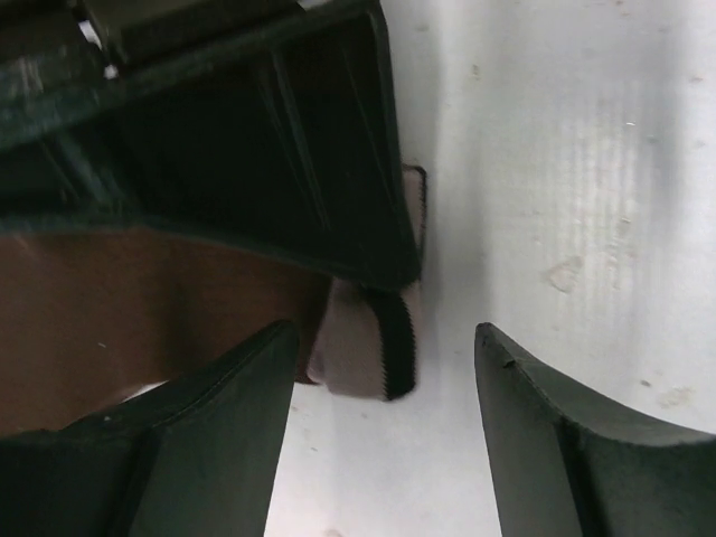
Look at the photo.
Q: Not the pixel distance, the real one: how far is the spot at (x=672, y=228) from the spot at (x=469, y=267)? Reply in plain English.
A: The distance is about 6.7 cm.
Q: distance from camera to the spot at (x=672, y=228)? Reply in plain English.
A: 14.9 cm.
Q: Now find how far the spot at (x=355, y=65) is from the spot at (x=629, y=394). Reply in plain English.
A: Roughly 14.3 cm.
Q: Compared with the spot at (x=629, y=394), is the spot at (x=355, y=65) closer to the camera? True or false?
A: True
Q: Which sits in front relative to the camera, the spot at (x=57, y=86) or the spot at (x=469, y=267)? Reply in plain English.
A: The spot at (x=57, y=86) is the nearer one.
